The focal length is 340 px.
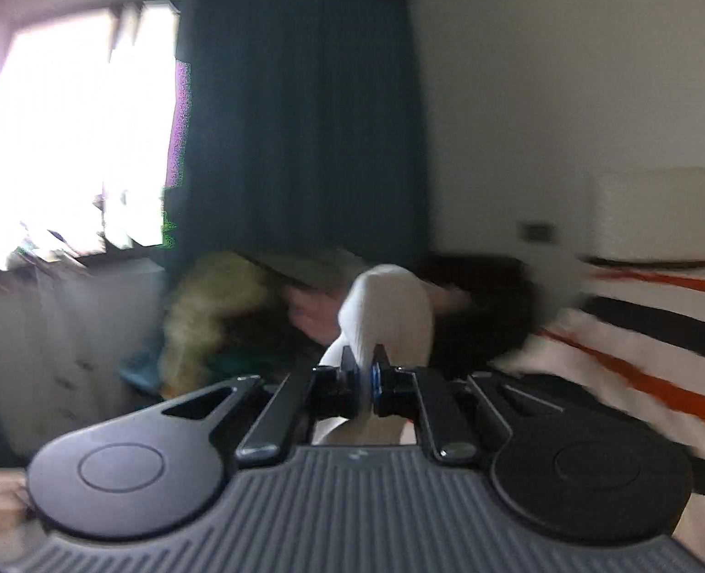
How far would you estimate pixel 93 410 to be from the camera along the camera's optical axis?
108.0 cm

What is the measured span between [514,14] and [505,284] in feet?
4.26

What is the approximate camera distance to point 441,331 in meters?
1.02

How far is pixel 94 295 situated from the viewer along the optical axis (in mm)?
1200

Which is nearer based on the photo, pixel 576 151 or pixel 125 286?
pixel 576 151

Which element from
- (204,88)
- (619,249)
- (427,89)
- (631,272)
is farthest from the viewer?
(427,89)

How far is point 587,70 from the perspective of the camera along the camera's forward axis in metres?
0.89

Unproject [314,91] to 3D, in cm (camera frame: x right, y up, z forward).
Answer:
(-19.1, 95.7, 148.6)

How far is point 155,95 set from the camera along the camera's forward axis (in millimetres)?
1292

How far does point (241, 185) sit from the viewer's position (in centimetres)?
138.9

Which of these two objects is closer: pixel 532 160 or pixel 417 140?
pixel 532 160

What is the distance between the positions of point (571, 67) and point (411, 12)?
49.13 inches

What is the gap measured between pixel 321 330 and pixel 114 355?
995 millimetres

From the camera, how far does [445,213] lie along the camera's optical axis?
1818 mm

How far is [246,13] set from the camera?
1.25m

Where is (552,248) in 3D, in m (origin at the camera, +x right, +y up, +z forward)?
(0.844, 0.154, 1.267)

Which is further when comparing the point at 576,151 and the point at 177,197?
the point at 177,197

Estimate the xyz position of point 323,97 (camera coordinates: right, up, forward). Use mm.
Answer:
(-151, 932, 1512)

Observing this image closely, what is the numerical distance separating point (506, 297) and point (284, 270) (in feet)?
2.79

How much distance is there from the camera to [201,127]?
1.26m

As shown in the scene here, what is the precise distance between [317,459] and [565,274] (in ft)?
4.83

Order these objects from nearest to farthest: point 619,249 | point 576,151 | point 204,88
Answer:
1. point 619,249
2. point 576,151
3. point 204,88

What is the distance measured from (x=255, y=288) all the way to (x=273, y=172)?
1.872 feet
